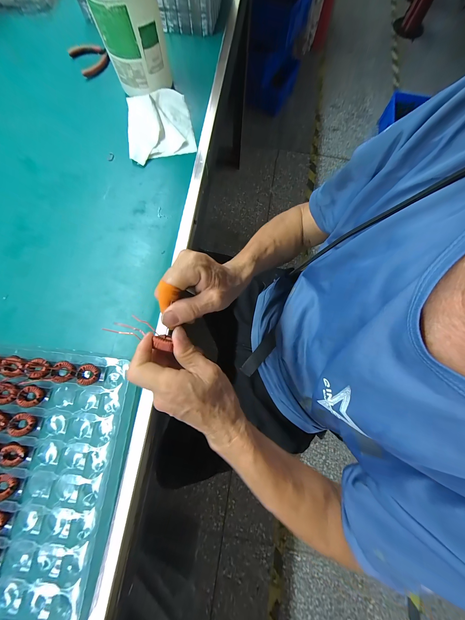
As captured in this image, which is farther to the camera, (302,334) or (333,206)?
(302,334)

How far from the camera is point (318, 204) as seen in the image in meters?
0.29

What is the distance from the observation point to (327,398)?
0.863 feet

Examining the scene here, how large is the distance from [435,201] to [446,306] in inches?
3.31

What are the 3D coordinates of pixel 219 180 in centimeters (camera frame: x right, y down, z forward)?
(-7.6, -74.7, 119.8)

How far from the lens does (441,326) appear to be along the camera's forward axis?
0.15 metres

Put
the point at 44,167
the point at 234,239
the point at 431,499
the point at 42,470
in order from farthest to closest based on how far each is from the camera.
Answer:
the point at 234,239 > the point at 44,167 > the point at 42,470 > the point at 431,499

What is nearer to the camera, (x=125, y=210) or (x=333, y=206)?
(x=333, y=206)

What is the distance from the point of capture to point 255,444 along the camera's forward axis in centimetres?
21.8

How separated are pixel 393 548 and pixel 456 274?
9.53 inches

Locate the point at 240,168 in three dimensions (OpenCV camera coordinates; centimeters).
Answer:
(4.5, -83.8, 122.9)

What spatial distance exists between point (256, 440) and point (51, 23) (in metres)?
0.93

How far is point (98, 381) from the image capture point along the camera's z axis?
0.921 ft

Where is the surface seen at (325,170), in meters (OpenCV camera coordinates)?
(0.565, -0.855, 1.270)

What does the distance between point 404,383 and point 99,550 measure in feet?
1.23

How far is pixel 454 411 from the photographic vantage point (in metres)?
0.15

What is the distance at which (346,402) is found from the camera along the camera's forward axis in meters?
0.24

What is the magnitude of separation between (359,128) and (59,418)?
6.667ft

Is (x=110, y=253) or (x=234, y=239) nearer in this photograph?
(x=110, y=253)

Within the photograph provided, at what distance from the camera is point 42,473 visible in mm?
255

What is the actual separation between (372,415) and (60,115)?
0.69 m

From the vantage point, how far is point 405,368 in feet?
0.55

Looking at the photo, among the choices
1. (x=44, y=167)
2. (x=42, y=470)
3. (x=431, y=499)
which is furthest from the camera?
(x=44, y=167)
